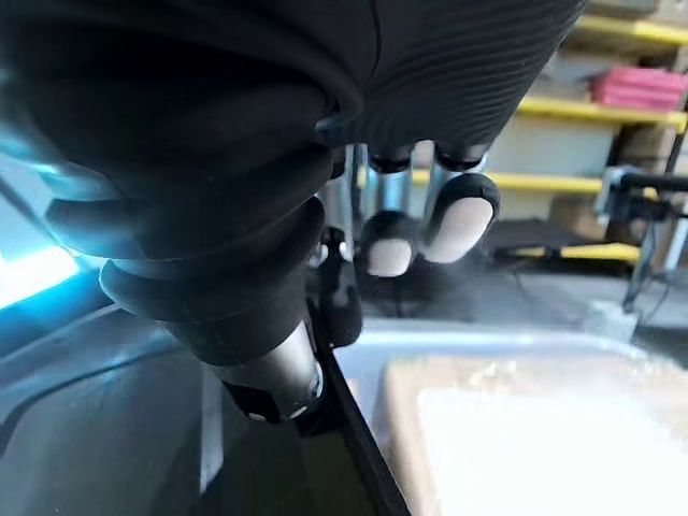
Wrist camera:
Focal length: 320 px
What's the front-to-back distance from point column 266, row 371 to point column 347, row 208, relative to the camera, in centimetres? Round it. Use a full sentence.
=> The offset in depth of point column 347, row 208 relative to point column 266, row 371 is 5 cm.
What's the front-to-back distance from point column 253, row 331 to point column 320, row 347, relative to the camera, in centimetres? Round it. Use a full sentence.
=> The offset in depth of point column 320, row 347 relative to point column 253, row 331 is 5 cm.
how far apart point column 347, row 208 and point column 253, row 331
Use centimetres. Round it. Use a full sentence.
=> A string stretched from point column 347, row 208 to point column 253, row 331 would measure 7 cm.
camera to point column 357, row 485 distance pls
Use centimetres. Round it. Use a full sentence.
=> From the lens, point column 357, row 485 is about 10 cm away.
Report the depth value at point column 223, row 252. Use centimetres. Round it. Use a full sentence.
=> Along the camera's viewing axis, point column 223, row 252 is 6 cm out.
